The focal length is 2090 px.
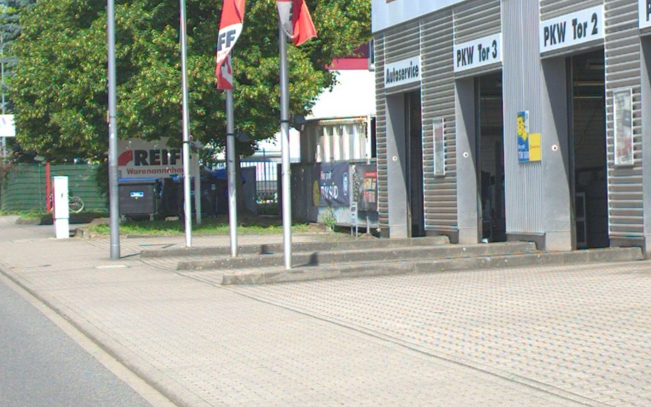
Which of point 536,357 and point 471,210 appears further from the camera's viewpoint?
point 471,210

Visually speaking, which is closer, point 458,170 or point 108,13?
point 458,170

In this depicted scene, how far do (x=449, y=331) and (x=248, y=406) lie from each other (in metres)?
5.05

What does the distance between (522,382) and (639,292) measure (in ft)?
23.9

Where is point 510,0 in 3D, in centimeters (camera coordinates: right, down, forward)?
(313, -341, 3538)

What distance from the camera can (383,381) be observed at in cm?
1468

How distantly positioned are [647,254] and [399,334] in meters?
10.6

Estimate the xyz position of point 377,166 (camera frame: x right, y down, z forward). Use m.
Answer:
(1.16, -0.84, 46.88)

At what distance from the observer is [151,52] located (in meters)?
49.3

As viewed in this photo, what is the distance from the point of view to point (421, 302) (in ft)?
72.4

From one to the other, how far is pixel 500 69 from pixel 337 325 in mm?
16837

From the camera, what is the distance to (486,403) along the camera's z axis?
1309cm

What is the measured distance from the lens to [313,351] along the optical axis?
1710cm

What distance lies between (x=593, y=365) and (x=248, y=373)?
2.60 meters

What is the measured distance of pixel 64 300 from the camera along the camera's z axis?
84.9ft

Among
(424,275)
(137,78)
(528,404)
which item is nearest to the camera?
(528,404)

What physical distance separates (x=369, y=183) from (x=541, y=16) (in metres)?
14.3

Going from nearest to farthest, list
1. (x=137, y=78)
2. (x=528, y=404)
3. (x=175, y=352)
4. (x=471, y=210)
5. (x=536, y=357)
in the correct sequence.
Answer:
(x=528, y=404), (x=536, y=357), (x=175, y=352), (x=471, y=210), (x=137, y=78)

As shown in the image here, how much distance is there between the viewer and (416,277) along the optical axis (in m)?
26.6

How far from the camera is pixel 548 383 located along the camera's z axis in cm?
1406

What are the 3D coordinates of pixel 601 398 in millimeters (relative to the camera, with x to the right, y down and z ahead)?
(1735, 1220, 13055)

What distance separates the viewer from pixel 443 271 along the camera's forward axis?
27.7 m

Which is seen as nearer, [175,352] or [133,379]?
[133,379]
